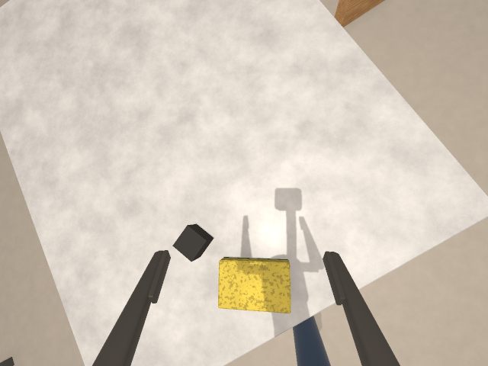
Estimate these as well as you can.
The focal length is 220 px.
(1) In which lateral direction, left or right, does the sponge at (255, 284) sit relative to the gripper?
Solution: right
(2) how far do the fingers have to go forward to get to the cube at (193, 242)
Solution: roughly 6.0 inches
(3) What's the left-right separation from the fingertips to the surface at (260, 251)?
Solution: right: 1.0 inches
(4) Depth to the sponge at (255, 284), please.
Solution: roughly 13.5 inches
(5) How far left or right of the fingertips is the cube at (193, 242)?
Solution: left: 3.4 inches
